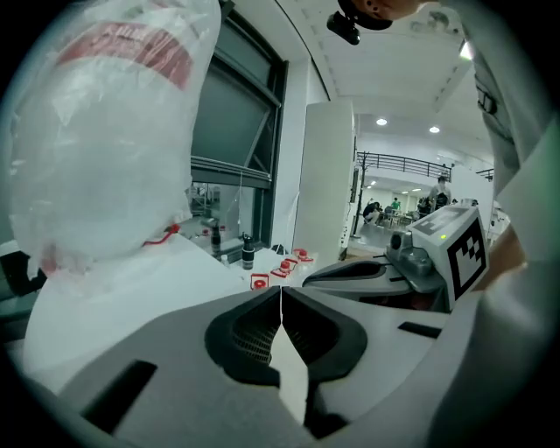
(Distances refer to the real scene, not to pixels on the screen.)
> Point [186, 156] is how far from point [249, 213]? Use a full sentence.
The segment joining point [249, 213] and point [186, 156] has a length of 130.6 cm.
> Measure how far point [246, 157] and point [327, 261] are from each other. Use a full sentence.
Taking depth into account, point [246, 157] and point [327, 261] are 127.2 cm apart.
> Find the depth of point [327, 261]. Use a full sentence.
From the lens, point [327, 261] is about 111.5 cm away.
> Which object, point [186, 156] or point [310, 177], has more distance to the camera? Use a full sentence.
Between point [186, 156] and point [310, 177], the more distant from the lens is point [310, 177].
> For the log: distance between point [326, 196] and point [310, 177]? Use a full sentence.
A straight line from point [326, 196] to point [310, 177] would be 22.5 cm long.
